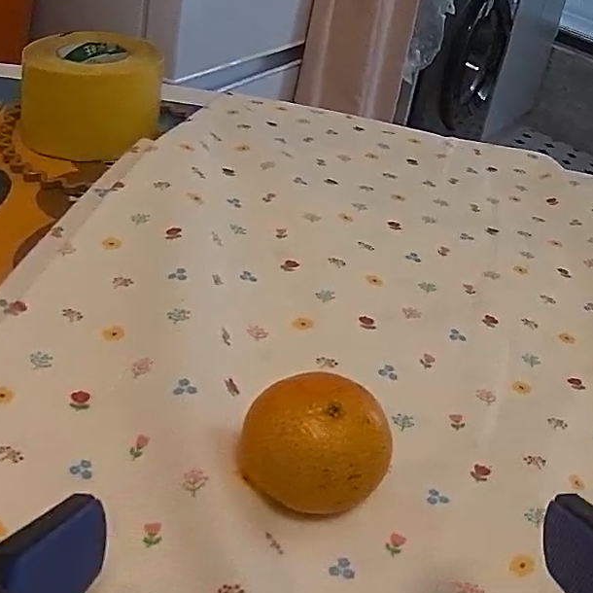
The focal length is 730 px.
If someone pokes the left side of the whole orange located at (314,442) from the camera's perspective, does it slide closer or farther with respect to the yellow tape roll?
Farther
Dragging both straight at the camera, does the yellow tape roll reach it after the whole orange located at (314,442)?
Yes
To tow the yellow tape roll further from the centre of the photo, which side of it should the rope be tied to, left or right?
Left
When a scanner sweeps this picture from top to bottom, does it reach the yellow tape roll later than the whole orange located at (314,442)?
No
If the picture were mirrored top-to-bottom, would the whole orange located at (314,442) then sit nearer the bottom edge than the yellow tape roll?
No
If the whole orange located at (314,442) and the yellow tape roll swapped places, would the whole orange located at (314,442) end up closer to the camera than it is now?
No
